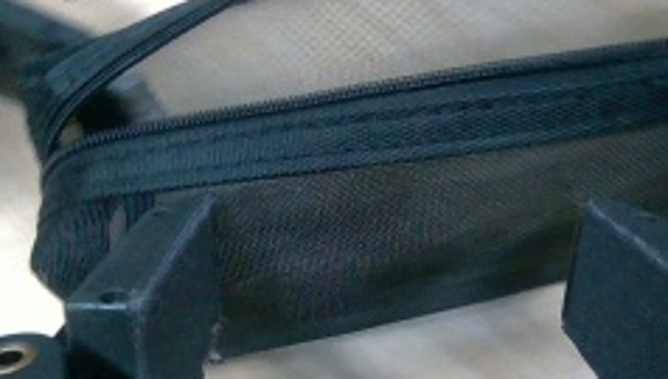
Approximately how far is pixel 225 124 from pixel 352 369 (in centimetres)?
7.9

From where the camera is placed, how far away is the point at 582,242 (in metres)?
0.095

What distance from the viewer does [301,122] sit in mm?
99

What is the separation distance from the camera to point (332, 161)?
100 mm

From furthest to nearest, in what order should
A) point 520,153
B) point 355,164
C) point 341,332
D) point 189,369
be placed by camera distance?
point 341,332 > point 520,153 > point 355,164 > point 189,369

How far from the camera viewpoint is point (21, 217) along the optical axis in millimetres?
179

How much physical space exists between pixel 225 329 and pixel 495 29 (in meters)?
0.149

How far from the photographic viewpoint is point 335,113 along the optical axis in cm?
9.9

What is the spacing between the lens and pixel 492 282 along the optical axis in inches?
5.93

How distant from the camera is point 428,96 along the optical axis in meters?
0.118

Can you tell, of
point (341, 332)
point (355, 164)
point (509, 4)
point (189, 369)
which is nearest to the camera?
point (189, 369)

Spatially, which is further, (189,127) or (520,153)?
(520,153)

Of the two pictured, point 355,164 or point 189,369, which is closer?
point 189,369

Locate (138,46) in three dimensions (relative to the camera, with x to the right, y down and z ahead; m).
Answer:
(-0.032, -0.024, 0.101)

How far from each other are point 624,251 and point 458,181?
48 millimetres

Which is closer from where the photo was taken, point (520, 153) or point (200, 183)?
point (200, 183)

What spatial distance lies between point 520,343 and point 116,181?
10.8cm

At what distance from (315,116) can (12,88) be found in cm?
8.5

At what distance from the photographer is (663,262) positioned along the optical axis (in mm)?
77

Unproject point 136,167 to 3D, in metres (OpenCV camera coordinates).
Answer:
(-0.032, -0.004, 0.099)

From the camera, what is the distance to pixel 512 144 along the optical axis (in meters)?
0.125

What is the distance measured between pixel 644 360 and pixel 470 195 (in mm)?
57

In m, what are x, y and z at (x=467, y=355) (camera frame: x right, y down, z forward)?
(0.034, 0.042, 0.153)
